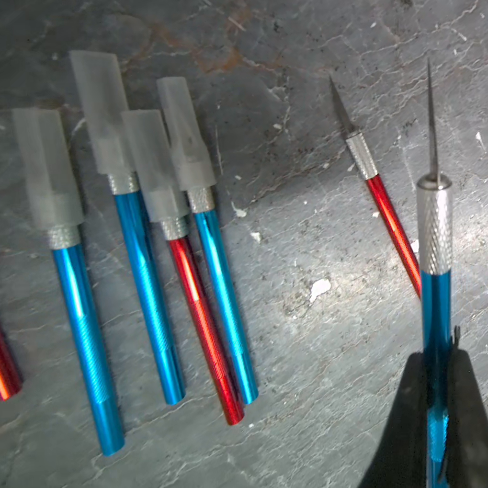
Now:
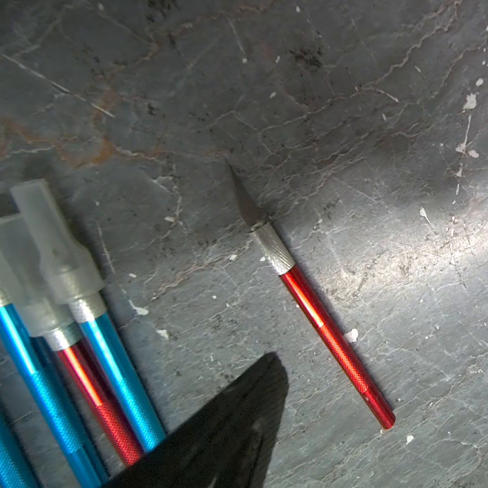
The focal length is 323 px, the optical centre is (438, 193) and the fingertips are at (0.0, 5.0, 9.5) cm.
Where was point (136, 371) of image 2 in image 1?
[227, 274]
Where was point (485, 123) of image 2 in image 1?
out of view
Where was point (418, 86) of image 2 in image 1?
[482, 30]
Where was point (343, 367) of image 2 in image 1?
[409, 274]
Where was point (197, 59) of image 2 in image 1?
out of view
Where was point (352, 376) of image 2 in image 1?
[416, 281]
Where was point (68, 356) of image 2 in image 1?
[177, 247]
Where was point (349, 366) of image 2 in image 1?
[415, 271]
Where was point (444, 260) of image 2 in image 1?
out of view
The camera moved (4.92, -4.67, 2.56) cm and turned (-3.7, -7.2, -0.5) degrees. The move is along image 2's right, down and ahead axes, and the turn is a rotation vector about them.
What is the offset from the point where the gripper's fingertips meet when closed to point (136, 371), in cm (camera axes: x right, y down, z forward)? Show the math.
Same point in image 1: (227, 274)
Lens distortion: small
Without the rotation = (227, 274) rotated by (3.7, 7.2, 0.5) degrees = (283, 246)
Parallax in x = 283 - 136 = 147 px
Pixels from centre = 283 - 438 = -155 px
Depth = (focal length * move right - pixels from centre * move ahead) / parallax = (323 * 4.92 - (-155) * 2.56) / 147 = (1589.16 - (-396.8)) / 147 = 1985.96 / 147 = 13.5 cm
Right of the camera ~ -12.7 cm
Down from the camera ~ 7.0 cm
Offset = (right, down, depth) - fingertips = (-12.7, 7.0, 13.5) - (0.0, 5.0, 9.5) = (-12.7, 2.0, 4.0) cm
Would the fingertips close on that exact spot? no
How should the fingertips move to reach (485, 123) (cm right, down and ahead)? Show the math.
Same point in image 1: out of view, so can't triangulate
Estimated depth ~ 13.2 cm
Right of the camera ~ 1.9 cm
Down from the camera ~ -2.7 cm
Offset = (right, down, depth) - fingertips = (1.9, -2.7, 13.2) - (0.0, 5.0, 9.5) = (1.9, -7.7, 3.7) cm
Would the fingertips close on that exact spot? no
